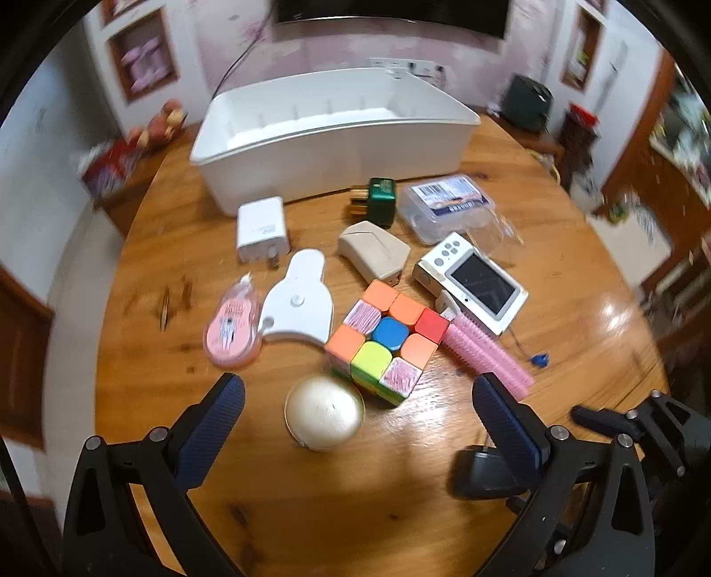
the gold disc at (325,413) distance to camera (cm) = 16
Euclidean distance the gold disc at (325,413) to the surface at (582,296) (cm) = 28
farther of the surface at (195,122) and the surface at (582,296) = surface at (195,122)
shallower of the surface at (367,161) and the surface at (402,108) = surface at (367,161)
